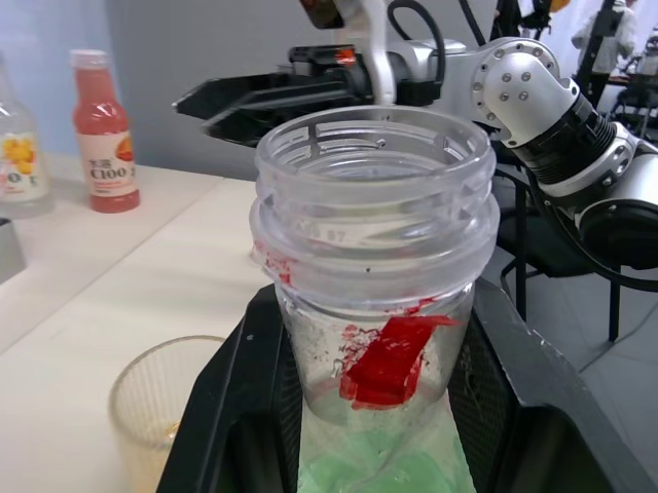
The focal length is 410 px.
**From where this photo was taken, how far away is the spot at pixel [632, 139] (cm)? Roughly is fine. Spell it out.**
twenty-eight centimetres

**Does the spot at pixel [273, 340] fall at a range of less than 20 centimetres from the camera? (Y/N)**
Y

**I'm checking: the spot at pixel [175, 211] further than 30 centimetres from the camera? (Y/N)**
Y

**Please report the distance between the lens and the spot at pixel [379, 365]. Report lengths in cm. Roughly is fine. Spell it out.**
six centimetres

**Is the spot at pixel [368, 323] less than 10 centimetres from the camera? (Y/N)**
Y

**what depth is the spot at pixel [297, 405] at
Report lengths in cm. Roughly is fine. Spell it out.**
seven centimetres

**Find the distance between the spot at pixel [236, 382] and the camera. Report lengths in cm. Roughly is fine. Spell it out.**
six centimetres

